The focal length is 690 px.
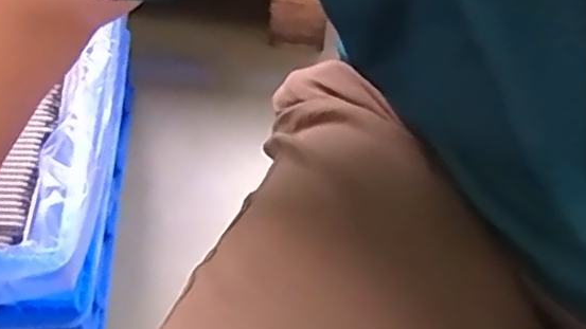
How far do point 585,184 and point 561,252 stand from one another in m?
0.073

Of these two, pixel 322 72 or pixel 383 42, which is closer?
pixel 383 42

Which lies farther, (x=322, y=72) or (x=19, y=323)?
(x=19, y=323)

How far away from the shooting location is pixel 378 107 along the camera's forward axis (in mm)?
410

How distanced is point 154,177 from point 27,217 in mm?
312

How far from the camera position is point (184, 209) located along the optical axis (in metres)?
0.961

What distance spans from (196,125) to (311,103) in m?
0.591

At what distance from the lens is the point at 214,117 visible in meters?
0.996

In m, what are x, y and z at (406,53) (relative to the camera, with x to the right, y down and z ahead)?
(0.043, -0.043, 0.266)

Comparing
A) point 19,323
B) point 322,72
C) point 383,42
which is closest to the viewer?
point 383,42

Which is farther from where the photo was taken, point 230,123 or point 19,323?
point 230,123

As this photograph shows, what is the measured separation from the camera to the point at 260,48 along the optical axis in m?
0.999

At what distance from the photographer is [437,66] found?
258 mm

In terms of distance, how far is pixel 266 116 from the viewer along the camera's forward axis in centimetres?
98.9

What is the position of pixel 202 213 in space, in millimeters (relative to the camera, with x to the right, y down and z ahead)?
(-125, 67, 959)

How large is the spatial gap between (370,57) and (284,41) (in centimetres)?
72.6

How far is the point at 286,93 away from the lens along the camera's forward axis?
44.2cm

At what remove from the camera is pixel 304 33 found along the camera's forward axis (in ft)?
3.285

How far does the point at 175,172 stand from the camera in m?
0.979

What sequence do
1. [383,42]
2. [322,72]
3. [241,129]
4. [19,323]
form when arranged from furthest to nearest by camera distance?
[241,129], [19,323], [322,72], [383,42]

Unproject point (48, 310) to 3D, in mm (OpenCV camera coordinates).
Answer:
(-228, 136, 638)

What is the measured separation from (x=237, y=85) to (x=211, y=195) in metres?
0.166

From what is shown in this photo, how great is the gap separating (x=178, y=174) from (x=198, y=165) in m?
0.031
